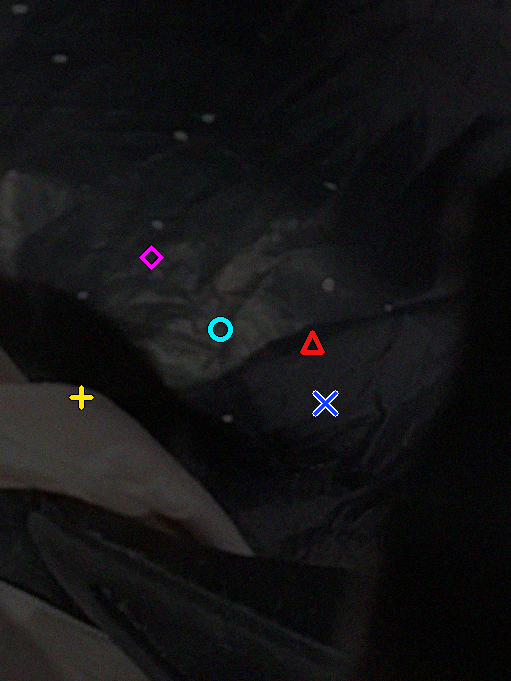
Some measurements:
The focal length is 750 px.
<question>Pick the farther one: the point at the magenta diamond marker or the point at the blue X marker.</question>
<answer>the point at the blue X marker</answer>
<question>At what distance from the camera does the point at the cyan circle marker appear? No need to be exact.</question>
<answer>12 cm</answer>
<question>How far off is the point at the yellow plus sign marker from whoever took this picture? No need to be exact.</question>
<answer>10 cm</answer>
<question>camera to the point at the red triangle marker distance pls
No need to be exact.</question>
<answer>12 cm</answer>
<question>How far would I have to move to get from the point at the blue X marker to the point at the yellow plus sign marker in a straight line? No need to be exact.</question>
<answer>5 cm</answer>
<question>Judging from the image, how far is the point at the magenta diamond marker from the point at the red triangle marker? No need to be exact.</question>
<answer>3 cm</answer>
